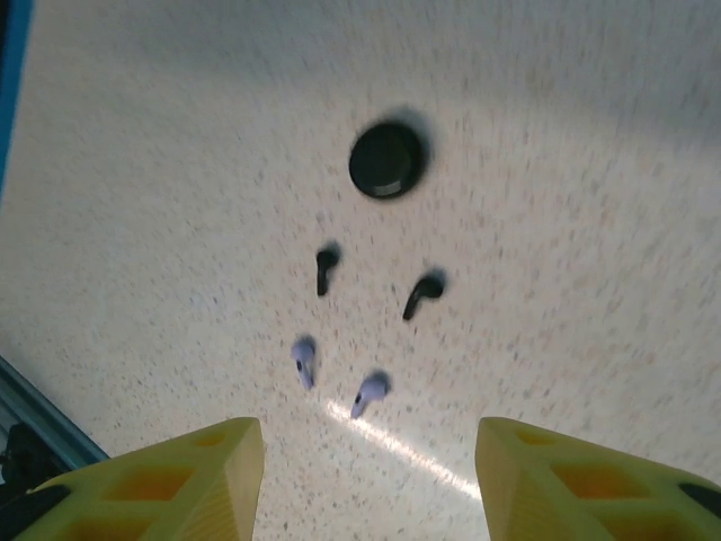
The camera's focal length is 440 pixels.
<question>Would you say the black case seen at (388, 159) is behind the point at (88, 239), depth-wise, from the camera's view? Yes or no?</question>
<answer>no</answer>
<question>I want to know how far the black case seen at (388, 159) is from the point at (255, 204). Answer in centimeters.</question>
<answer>It comes to 12.2cm.</answer>
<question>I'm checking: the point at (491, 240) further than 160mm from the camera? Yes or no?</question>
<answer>yes</answer>
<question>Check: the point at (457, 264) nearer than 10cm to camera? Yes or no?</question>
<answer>no</answer>
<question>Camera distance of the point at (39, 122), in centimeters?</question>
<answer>48.5cm, roughly.</answer>
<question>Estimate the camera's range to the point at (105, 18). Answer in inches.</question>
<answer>16.8in or so.</answer>
